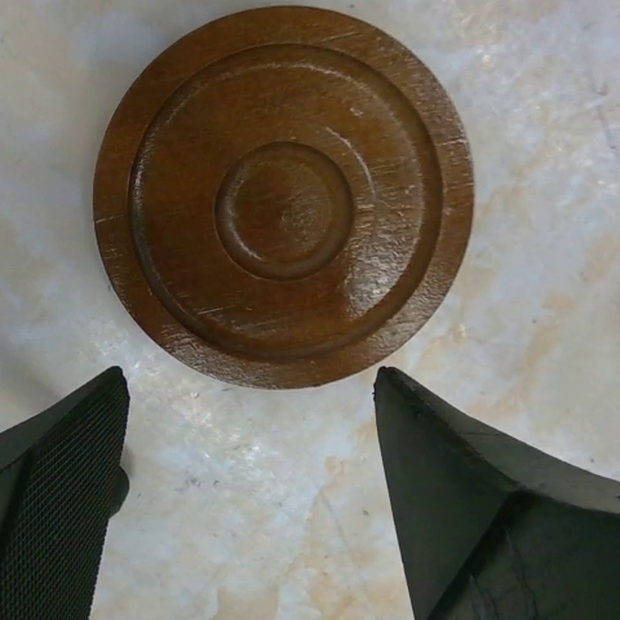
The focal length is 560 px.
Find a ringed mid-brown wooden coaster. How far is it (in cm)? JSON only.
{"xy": [284, 180], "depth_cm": 16.2}
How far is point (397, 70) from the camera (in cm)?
14.9
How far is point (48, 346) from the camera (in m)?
0.184
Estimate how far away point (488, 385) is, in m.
0.191
